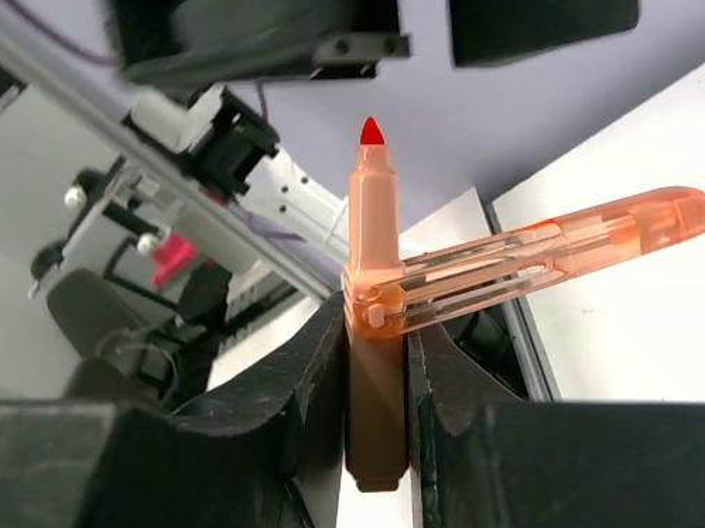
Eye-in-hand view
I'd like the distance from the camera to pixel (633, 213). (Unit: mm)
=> 115 millimeters
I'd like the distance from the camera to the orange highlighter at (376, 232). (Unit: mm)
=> 114 millimeters
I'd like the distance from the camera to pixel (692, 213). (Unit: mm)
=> 116 millimeters
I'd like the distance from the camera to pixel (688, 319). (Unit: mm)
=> 484 millimeters
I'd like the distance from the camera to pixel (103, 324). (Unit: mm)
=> 2726 millimeters
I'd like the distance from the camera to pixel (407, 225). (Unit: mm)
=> 874 millimeters
